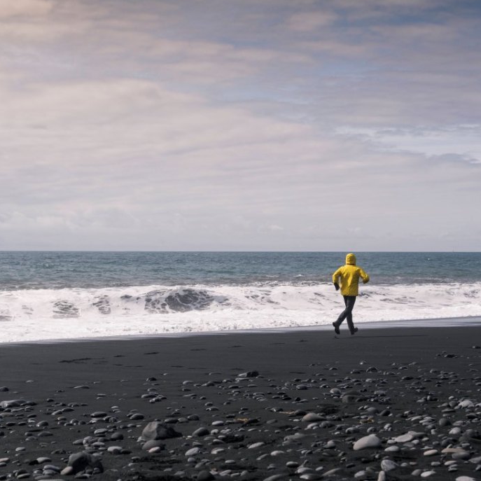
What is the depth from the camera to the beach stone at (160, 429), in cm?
641.4
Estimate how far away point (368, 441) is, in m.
5.773
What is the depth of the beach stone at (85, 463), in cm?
534.0
